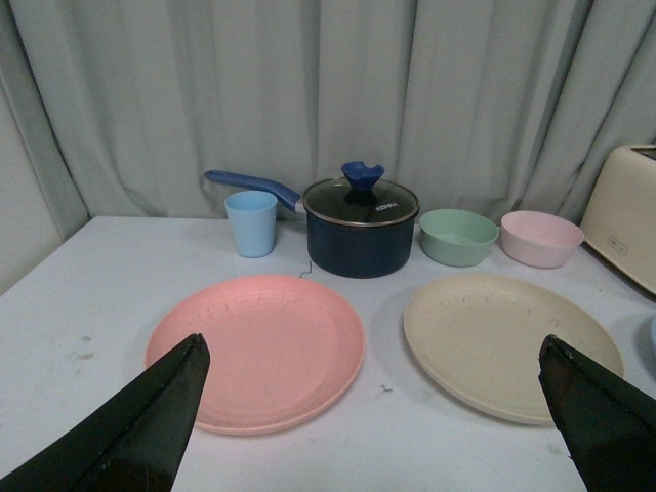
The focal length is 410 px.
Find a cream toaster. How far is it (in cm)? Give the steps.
Pixel: (618, 224)
Opposite edges: (618, 148), (618, 268)
Apparent size = 268 - 148 = 120 px
Actual size ≈ 18.1 cm
Distance = focal length * actual size / apparent size = 410 * 18.1 / 120 = 61.8 cm
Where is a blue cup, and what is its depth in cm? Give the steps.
Pixel: (251, 209)
Opposite edges: (251, 191), (251, 256)
Apparent size = 256 - 191 = 65 px
Actual size ≈ 10.2 cm
Distance = focal length * actual size / apparent size = 410 * 10.2 / 65 = 64.3 cm
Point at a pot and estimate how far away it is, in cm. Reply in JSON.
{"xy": [367, 200], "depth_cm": 58.1}
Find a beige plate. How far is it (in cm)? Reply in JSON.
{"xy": [477, 327], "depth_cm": 48.7}
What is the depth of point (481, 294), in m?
0.53
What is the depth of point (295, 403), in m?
0.39
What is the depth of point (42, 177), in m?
0.60
